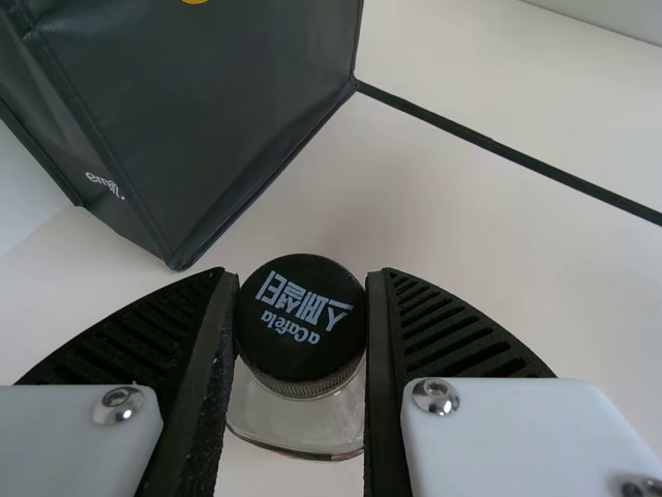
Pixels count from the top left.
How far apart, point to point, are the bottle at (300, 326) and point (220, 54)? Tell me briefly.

The distance from the bottle at (300, 326) to point (220, 54) is 8.2 inches.

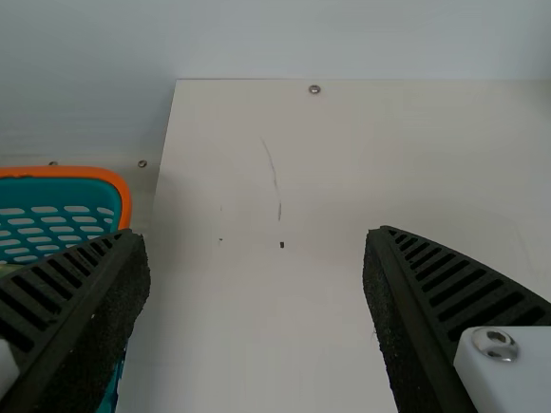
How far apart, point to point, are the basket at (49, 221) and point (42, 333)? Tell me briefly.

The distance from the basket at (49, 221) to point (42, 333) is 14.5 inches.

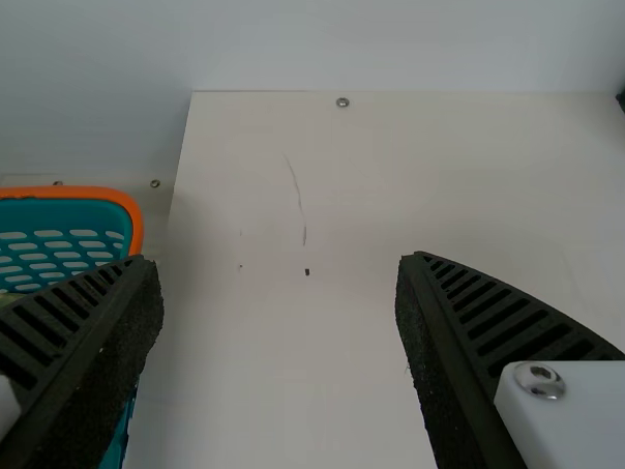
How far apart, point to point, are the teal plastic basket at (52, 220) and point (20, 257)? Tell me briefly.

The distance from the teal plastic basket at (52, 220) to point (20, 257) is 3.1 inches.

